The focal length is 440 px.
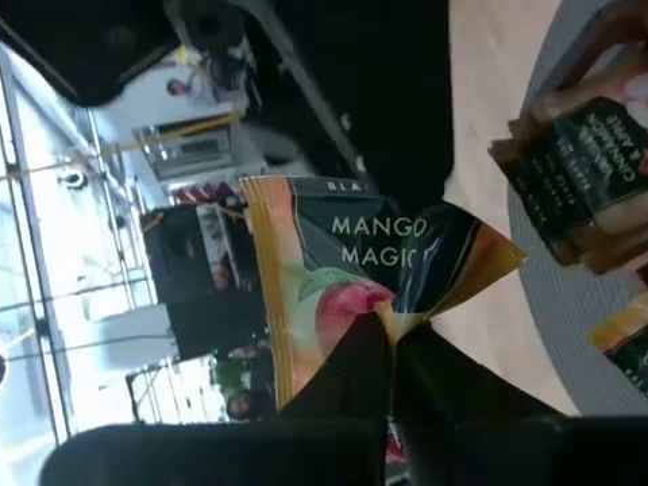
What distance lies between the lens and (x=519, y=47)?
278 mm

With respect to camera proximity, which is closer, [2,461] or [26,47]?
[26,47]

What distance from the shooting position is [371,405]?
0.061 m

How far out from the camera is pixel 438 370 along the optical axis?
7.1 centimetres

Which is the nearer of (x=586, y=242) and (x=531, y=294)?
(x=586, y=242)

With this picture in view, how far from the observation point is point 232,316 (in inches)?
115.95

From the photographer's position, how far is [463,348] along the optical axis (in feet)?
1.482

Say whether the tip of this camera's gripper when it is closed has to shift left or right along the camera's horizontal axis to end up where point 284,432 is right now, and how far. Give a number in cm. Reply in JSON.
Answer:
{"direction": "left", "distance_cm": 1.7}

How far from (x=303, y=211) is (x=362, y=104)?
3.5cm

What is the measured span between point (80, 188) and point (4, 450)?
5.753 ft

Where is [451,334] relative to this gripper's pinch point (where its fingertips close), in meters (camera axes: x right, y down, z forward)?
(0.124, 0.079, 0.359)

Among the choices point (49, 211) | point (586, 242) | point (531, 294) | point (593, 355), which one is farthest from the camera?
point (49, 211)

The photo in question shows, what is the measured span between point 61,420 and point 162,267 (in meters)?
1.170

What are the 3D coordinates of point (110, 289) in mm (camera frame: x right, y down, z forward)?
(-1498, 327, 3103)

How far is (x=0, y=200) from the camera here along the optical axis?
303.6 centimetres

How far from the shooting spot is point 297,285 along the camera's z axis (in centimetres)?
11.3

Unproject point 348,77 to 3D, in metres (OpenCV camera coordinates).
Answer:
(0.005, -0.031, 0.082)

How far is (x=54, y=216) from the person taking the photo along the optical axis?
312.8cm

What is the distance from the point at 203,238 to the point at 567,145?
9.711 feet

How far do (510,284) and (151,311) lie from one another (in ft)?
9.957

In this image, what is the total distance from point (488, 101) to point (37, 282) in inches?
133.63

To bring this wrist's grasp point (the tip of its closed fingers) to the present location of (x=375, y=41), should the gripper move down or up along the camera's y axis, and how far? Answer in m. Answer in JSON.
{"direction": "up", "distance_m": 0.058}

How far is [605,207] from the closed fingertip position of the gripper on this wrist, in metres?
0.108

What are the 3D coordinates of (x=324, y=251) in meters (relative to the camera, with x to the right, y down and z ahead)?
(0.000, 0.002, 0.108)

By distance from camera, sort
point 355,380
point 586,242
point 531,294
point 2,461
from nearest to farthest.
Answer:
point 355,380 → point 586,242 → point 531,294 → point 2,461

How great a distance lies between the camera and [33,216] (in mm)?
3068
